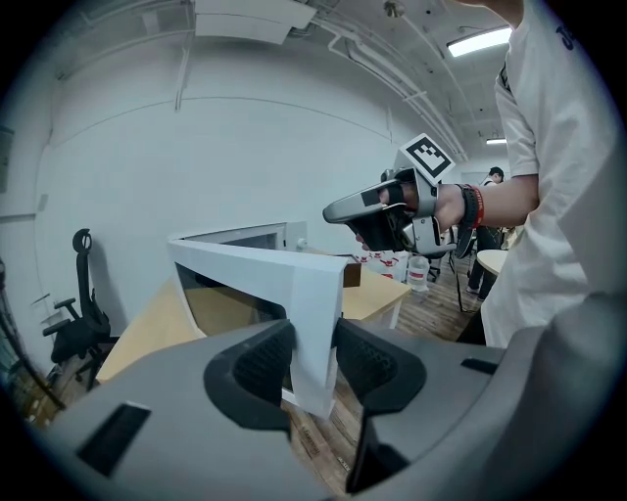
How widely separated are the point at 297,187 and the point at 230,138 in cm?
76.6

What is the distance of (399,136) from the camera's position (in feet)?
6.699

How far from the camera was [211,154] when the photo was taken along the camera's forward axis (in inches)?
38.73

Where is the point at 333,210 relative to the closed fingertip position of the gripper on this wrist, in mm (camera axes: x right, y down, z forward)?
(20, -102, 85)

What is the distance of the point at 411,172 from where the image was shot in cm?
15.2

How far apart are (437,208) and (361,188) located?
1841 mm

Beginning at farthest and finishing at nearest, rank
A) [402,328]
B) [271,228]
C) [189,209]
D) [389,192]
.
1. [402,328]
2. [189,209]
3. [271,228]
4. [389,192]

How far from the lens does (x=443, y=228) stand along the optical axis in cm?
16.4

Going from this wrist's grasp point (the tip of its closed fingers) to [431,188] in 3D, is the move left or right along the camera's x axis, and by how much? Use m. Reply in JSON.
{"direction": "right", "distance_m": 0.135}

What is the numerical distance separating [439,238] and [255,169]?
140.7 centimetres

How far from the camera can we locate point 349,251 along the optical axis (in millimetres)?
1878

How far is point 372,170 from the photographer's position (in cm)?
185.0

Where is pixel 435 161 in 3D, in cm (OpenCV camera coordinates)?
(15.6, -10.9, 14.1)

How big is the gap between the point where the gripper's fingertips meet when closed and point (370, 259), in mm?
1752

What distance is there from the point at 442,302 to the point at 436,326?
49.6 cm

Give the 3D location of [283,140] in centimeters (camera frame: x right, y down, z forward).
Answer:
(-28.1, -103.9, 124.9)

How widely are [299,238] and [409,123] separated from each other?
11.823ft

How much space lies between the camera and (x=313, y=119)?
1.339 m

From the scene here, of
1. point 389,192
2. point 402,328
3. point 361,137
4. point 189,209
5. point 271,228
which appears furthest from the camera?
point 361,137

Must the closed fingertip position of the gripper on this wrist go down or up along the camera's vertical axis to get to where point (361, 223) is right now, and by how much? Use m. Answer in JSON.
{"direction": "up", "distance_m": 0.088}

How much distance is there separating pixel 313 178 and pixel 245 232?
49.53 inches

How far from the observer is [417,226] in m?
0.166

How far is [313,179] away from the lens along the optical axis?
147.5 centimetres

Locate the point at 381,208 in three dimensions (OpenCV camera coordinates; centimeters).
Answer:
(8.6, -4.8, 17.3)

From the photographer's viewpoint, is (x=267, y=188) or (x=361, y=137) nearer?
(x=267, y=188)

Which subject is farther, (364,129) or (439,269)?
(439,269)

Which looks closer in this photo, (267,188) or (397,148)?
(267,188)
